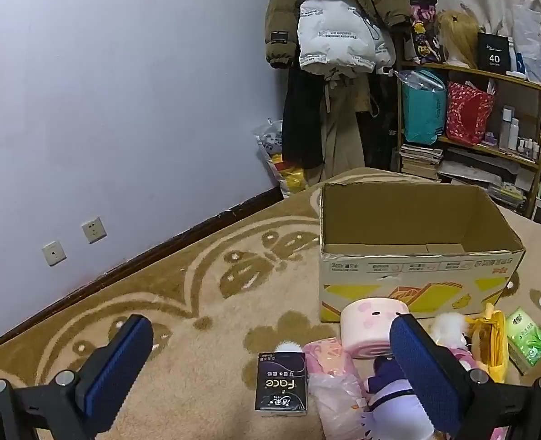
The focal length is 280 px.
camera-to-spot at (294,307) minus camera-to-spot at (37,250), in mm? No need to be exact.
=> -497
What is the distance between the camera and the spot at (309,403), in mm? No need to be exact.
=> 231
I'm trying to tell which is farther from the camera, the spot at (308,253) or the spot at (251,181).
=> spot at (251,181)
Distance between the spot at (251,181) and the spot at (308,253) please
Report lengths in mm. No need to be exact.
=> 1071
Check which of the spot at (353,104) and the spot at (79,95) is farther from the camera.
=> spot at (353,104)
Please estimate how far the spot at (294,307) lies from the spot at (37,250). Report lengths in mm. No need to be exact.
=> 1092
